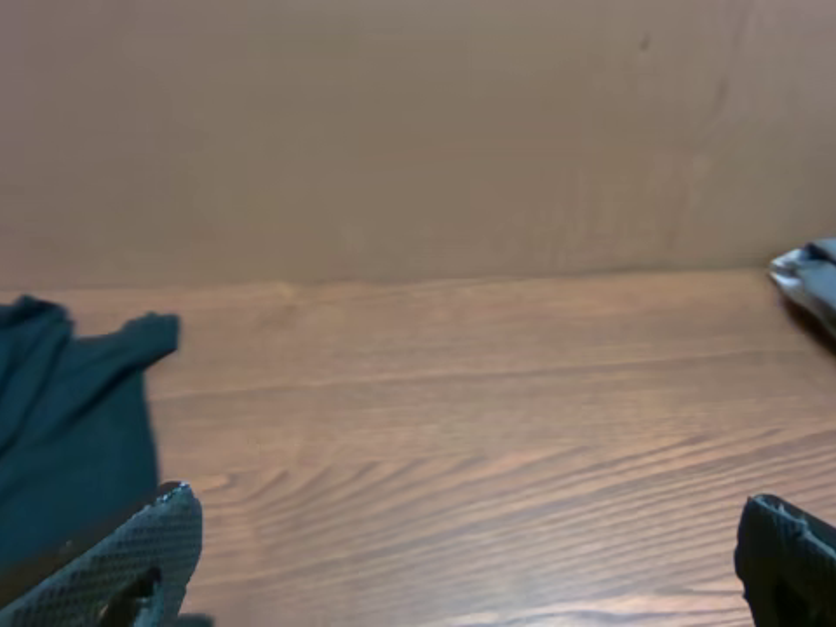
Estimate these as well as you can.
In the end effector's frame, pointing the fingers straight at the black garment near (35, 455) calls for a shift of 29.9 cm left and 18.3 cm down.
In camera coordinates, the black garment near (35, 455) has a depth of 38.3 cm.
